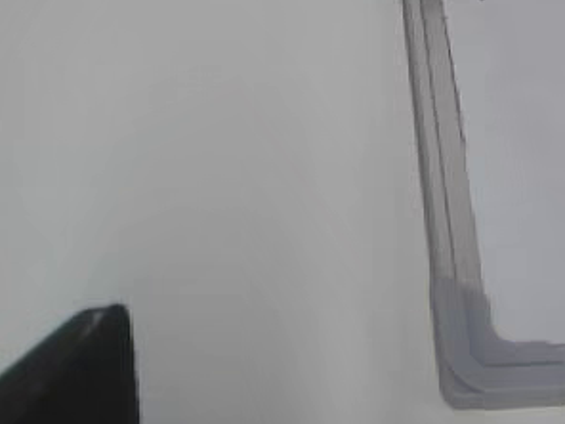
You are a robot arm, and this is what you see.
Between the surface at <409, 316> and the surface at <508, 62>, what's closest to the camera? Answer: surface at <409, 316>
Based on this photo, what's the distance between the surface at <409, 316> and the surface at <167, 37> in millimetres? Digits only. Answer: 189
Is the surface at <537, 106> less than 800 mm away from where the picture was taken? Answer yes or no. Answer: yes
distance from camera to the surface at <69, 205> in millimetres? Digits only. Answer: 413
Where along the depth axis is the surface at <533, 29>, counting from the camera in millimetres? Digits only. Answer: 439
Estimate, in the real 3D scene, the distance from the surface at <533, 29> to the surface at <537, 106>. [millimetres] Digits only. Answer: 48
